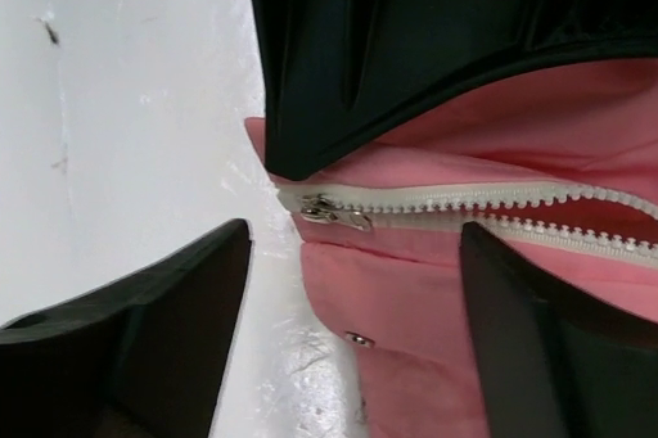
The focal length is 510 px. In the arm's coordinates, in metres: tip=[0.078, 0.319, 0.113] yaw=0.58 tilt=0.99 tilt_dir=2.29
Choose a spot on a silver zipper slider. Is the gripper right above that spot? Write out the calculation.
Silver zipper slider: at (316, 210)
Going straight down, the gripper lands at: (365, 230)
Error right in the picture ≈ -0.015 m
Error up in the picture ≈ 0.006 m
Picture right, in the arm's axes = (cos(yaw), sin(yaw)) = (cos(0.58), sin(0.58)) = (0.836, 0.548)
Picture up, in the arm's axes = (-sin(yaw), cos(yaw)) = (-0.548, 0.836)
Move = error right * picture right + error up * picture up = -0.015 * (0.836, 0.548) + 0.006 * (-0.548, 0.836) = (-0.016, -0.003) m
Target = tip + move = (0.078, 0.319) + (-0.016, -0.003) = (0.062, 0.316) m
Distance to move = sqrt((-0.016)^2 + (-0.003)^2) = 0.016 m
Lined up (within 0.02 m)? 0.016 < 0.02, so yes
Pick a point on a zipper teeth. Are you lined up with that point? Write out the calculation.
Zipper teeth: at (431, 199)
Going straight down, the gripper lands at: (365, 230)
Error right in the picture ≈ 0.023 m
Error up in the picture ≈ 0.009 m
Picture right, in the arm's axes = (cos(yaw), sin(yaw)) = (cos(0.58), sin(0.58)) = (0.836, 0.548)
Picture up, in the arm's axes = (-sin(yaw), cos(yaw)) = (-0.548, 0.836)
Move = error right * picture right + error up * picture up = 0.023 * (0.836, 0.548) + 0.009 * (-0.548, 0.836) = (0.014, 0.020) m
Target = tip + move = (0.078, 0.319) + (0.014, 0.020) = (0.092, 0.339) m
Distance to move = sqrt(0.014^2 + 0.020^2) = 0.024 m
Lined up (within 0.02 m)? 0.024 >= 0.02, so no
